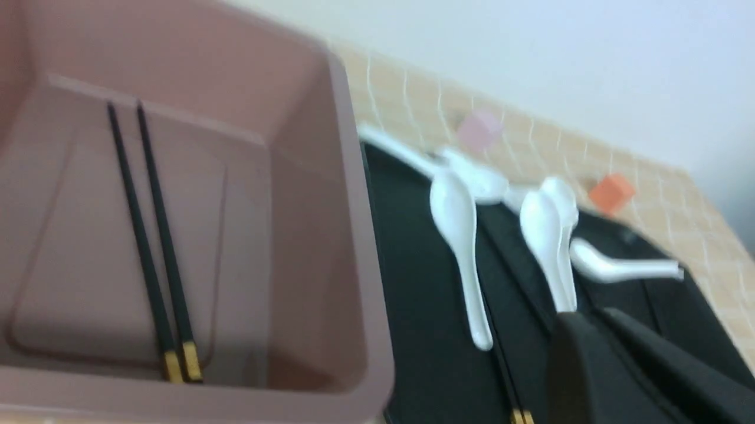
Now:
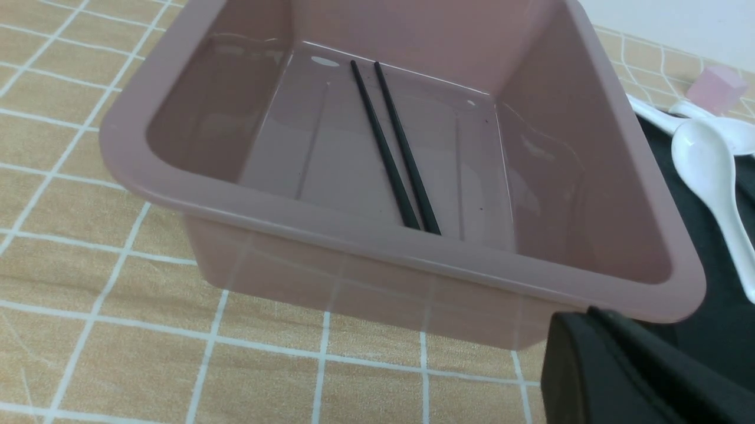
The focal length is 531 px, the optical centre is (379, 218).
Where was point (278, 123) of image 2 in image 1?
[5, 190]
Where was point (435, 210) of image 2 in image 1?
[187, 282]
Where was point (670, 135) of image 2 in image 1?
[429, 181]
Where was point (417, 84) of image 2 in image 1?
[186, 130]
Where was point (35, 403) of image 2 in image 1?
out of view
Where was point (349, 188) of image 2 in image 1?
[88, 267]
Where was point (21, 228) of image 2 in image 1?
out of view
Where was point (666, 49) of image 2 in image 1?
[444, 84]
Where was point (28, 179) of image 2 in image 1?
out of view
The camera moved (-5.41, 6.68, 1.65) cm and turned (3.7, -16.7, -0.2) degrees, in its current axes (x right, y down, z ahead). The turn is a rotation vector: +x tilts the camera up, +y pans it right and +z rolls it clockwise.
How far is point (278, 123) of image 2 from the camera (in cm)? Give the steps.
In image 1: (5, 190)
Lens distortion: small
Without the rotation = (5, 190) rotated by (-3.7, 16.7, 0.2) degrees = (202, 225)
Parallax in y = 225 - 123 = 102 px
Pixels from centre = 225 - 218 = 7 px
Depth = (focal length × move down - pixels from centre × move ahead) / parallax = (531 × 6.68 - 7 × 1.65) / 102 = (3547.08 - 11.55) / 102 = 3535.53 / 102 = 34.7 cm
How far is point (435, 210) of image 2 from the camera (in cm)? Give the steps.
In image 1: (187, 282)
Lens distortion: small
Without the rotation = (187, 282) rotated by (-3.7, 16.7, 0.2) degrees = (348, 312)
Parallax in y = 312 - 210 = 102 px
Pixels from centre = 312 - 218 = 94 px
Depth = (focal length × move down - pixels from centre × move ahead) / parallax = (531 × 6.68 - 94 × 1.65) / 102 = (3547.08 - 155.1) / 102 = 3391.98 / 102 = 33.3 cm
